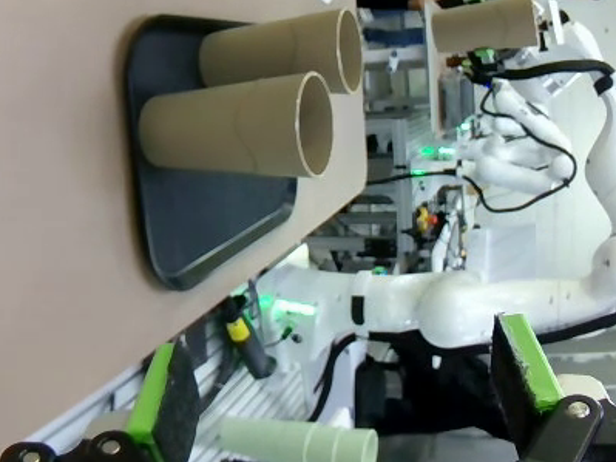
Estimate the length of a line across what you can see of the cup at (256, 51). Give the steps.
True size ≈ 17.0 cm
Opposite edges: (199, 51), (360, 51)
Size in the image = 360 - 199 = 161 px
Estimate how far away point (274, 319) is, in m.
1.008
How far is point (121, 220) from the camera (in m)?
0.466
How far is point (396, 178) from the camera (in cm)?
241.7
